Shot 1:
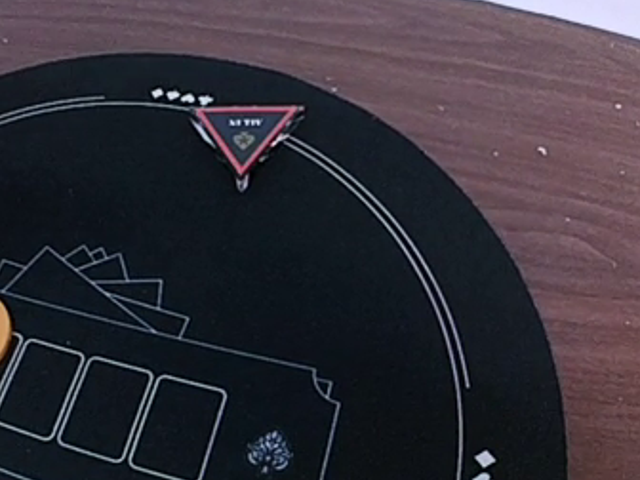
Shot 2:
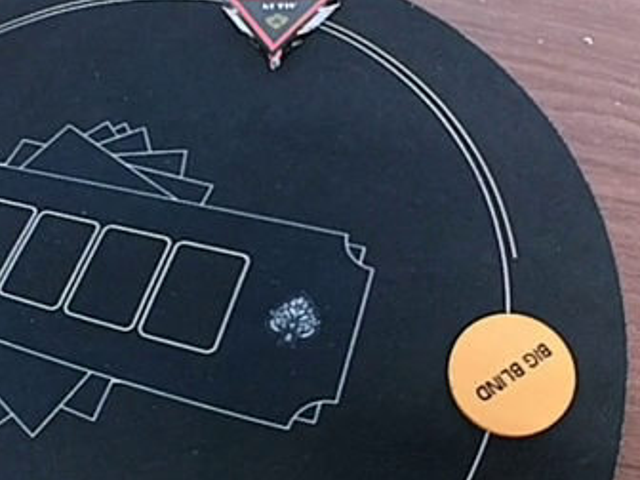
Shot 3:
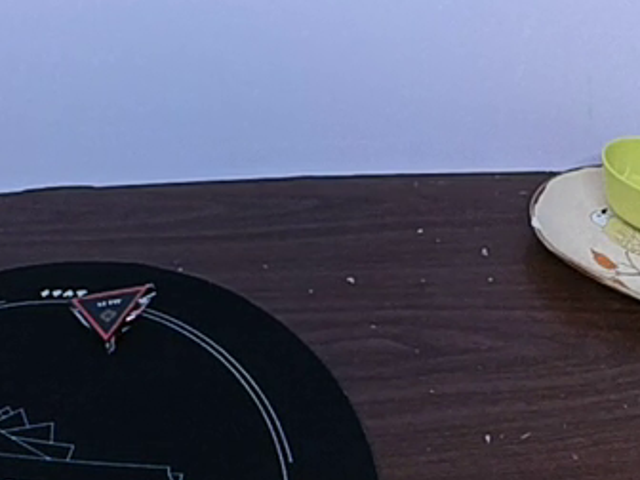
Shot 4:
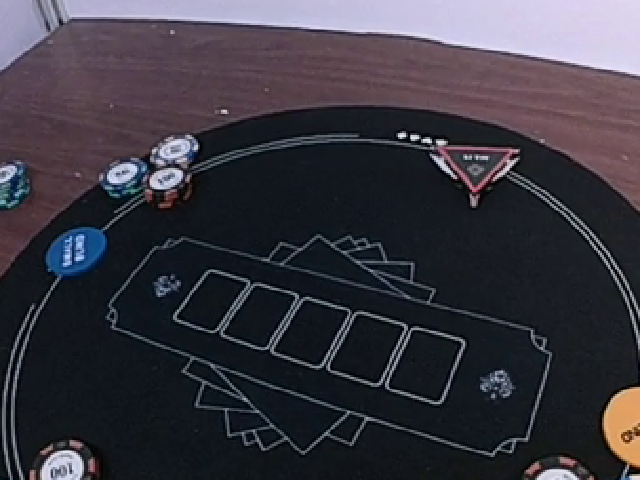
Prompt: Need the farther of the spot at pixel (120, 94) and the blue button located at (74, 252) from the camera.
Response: the spot at pixel (120, 94)

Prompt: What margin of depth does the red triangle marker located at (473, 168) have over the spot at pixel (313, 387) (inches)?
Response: 4.2 inches

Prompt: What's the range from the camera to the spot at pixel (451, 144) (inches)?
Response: 19.6 inches

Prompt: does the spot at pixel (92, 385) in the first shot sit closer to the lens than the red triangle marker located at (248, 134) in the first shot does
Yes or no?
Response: yes

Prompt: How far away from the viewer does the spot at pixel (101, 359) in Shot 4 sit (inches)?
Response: 15.0 inches

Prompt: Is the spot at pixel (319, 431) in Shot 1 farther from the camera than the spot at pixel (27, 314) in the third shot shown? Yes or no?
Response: no

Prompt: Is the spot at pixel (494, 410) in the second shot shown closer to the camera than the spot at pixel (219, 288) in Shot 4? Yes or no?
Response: yes

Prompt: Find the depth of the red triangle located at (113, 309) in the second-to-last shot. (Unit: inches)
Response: 18.5 inches

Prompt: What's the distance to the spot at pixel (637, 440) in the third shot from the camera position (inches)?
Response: 13.6 inches

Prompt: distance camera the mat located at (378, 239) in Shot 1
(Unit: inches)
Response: 13.2 inches

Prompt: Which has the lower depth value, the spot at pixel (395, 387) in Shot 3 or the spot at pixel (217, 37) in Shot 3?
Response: the spot at pixel (395, 387) in Shot 3

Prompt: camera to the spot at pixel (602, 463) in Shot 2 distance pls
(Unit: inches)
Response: 8.3 inches

